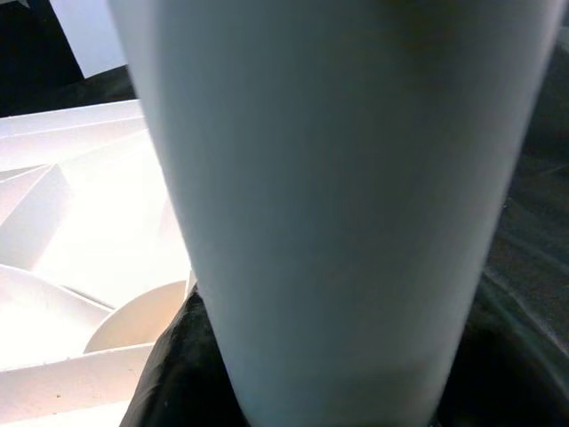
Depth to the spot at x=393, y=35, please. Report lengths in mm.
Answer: around 36 mm
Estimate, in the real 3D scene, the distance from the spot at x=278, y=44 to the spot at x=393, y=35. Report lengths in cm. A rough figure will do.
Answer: around 1 cm
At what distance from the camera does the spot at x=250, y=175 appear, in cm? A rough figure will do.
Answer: around 4 cm
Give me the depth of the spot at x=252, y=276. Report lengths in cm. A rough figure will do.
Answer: around 5 cm
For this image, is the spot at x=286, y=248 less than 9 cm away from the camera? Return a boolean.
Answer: true
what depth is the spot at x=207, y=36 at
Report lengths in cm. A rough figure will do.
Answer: around 4 cm
